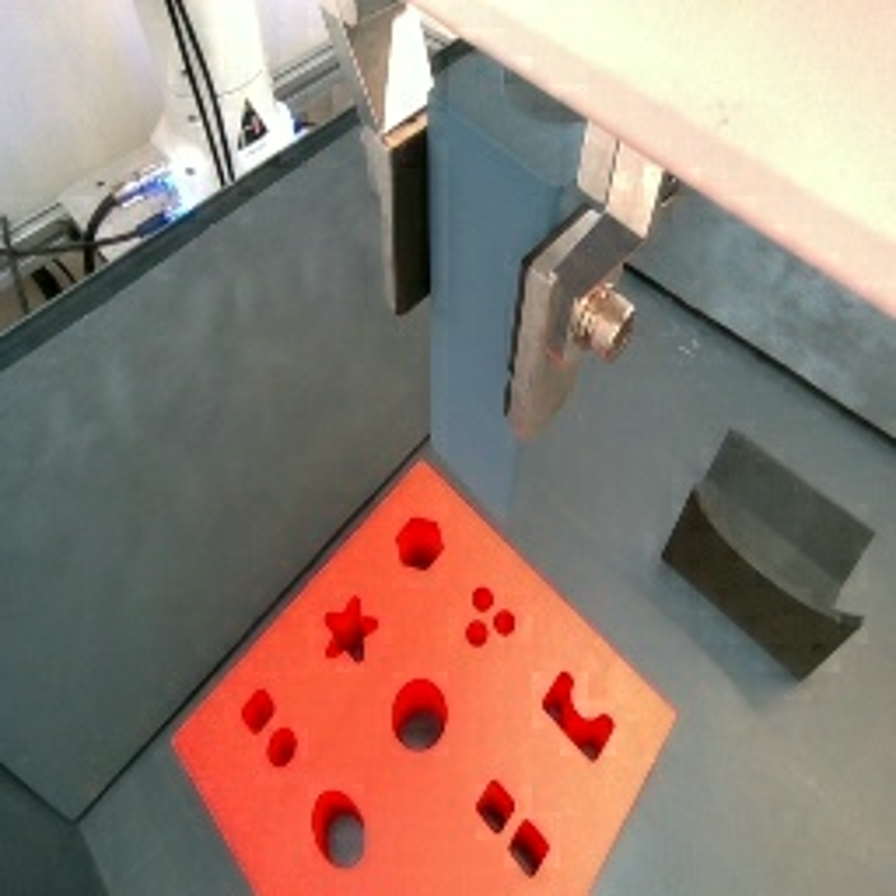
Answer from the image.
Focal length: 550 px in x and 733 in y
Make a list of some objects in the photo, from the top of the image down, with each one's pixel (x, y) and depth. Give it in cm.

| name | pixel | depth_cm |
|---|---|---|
| dark gray curved block | [757, 540] | 45.5 |
| red shape sorter board | [428, 715] | 38.2 |

